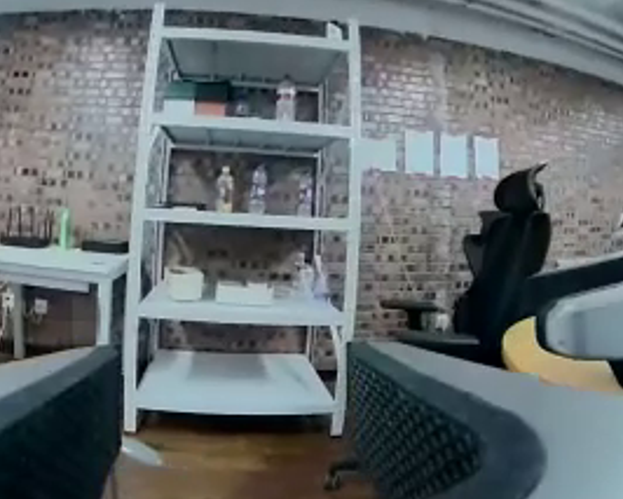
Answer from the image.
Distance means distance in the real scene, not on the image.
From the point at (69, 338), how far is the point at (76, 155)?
roughly 1.2 meters
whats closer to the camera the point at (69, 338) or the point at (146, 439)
the point at (146, 439)
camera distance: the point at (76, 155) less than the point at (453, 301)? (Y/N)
Y
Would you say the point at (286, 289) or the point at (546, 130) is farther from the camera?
the point at (546, 130)
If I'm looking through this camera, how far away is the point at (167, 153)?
roughly 1.9 meters
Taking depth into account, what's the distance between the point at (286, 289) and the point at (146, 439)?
roughly 1.0 meters
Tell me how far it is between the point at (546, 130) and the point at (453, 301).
roughly 1.6 meters
